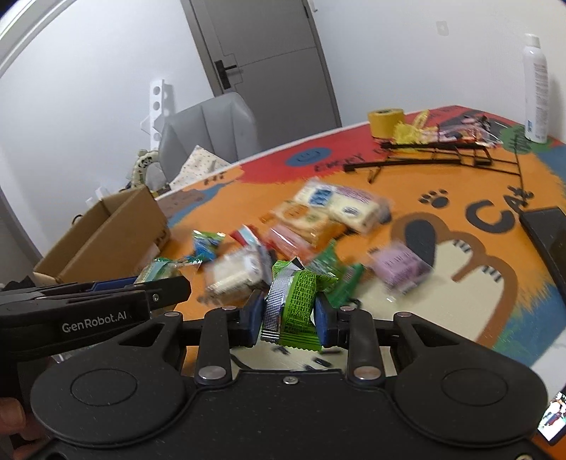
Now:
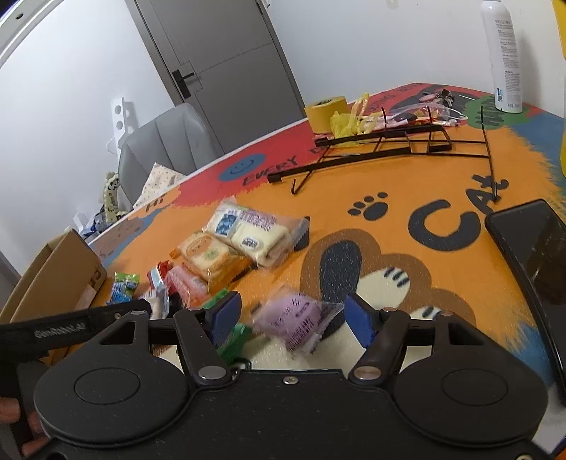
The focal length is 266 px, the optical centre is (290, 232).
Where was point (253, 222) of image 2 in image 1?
[350, 196]
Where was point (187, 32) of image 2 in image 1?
[234, 25]
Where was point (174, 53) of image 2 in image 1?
[218, 44]
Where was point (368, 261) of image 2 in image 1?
[440, 234]
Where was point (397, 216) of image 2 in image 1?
[456, 207]
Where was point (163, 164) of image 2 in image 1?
[205, 148]
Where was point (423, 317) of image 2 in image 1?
[484, 272]
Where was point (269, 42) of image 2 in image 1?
[312, 46]
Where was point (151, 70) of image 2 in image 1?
[195, 57]
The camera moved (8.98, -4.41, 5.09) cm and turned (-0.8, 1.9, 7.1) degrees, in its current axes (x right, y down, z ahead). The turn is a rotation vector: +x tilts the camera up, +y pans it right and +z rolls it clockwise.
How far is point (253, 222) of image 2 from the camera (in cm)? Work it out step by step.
Match in image 1: (350, 196)
Lens distortion: small
Without the rotation = (350, 196) rotated by (0.8, -1.9, -7.1) degrees = (336, 186)
Parallax in x = 336 - 253 = 83 px
Pixels from centre = 336 - 290 = 46 px
Depth = (focal length * move right - pixels from centre * move ahead) / parallax = (266 * 8.98 - 46 * 5.09) / 83 = (2388.68 - 234.14) / 83 = 2154.54 / 83 = 26.0 cm
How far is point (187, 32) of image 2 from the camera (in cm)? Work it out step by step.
Match in image 1: (234, 25)
Lens distortion: too large to triangulate
Depth ~ 138.0 cm
